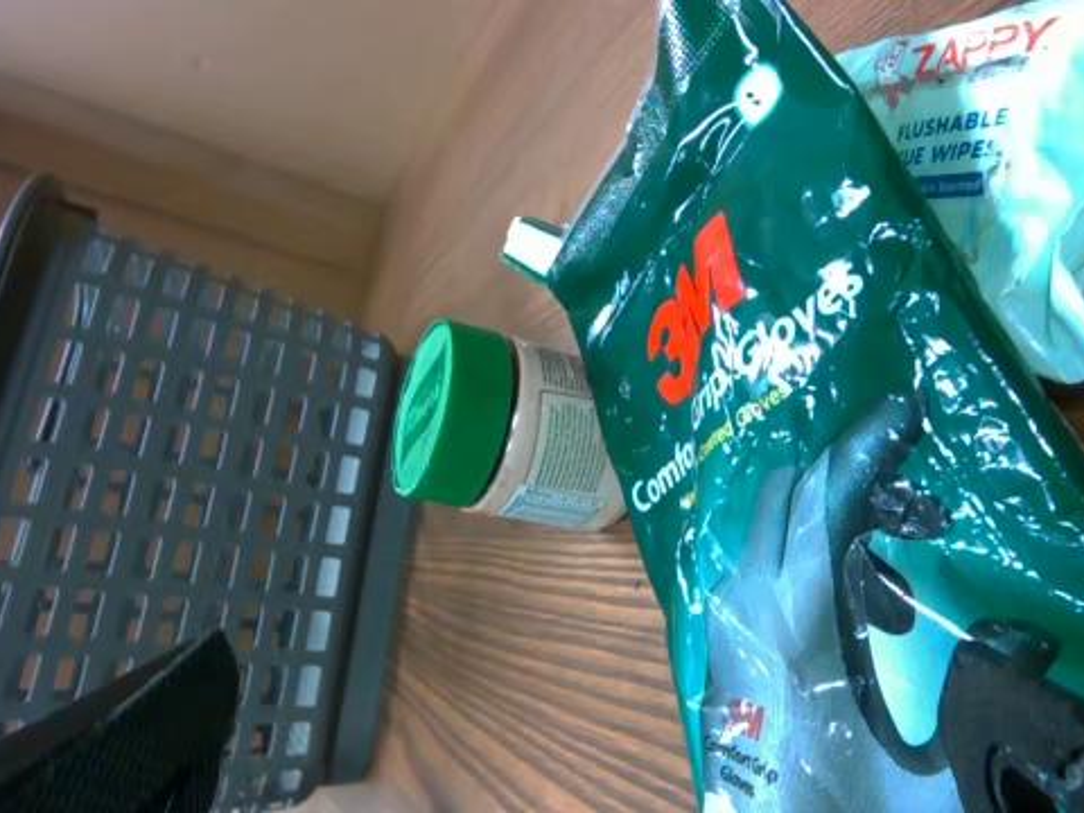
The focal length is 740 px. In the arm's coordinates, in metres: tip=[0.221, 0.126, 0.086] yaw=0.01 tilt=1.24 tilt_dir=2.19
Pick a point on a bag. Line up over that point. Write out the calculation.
Bag: pixel (809, 511)
Spot straight below the gripper: (1033, 705)
Gap right in the picture: about -0.022 m
Gap up in the picture: about 0.039 m
Picture right, in the arm's axes = (cos(yaw), sin(yaw)) = (cos(0.01), sin(0.01)) = (1.000, 0.010)
Picture up, in the arm's axes = (-sin(yaw), cos(yaw)) = (-0.010, 1.000)
Move = gap right * picture right + gap up * picture up = -0.022 * (1.000, 0.010) + 0.039 * (-0.010, 1.000) = (-0.022, 0.039) m
Target = tip + move = (0.221, 0.126) + (-0.022, 0.039) = (0.199, 0.165) m
Distance to move = sqrt((-0.022)^2 + 0.039^2) = 0.045 m
Already lined up (within 0.02 m)? 0.045 >= 0.02, so no
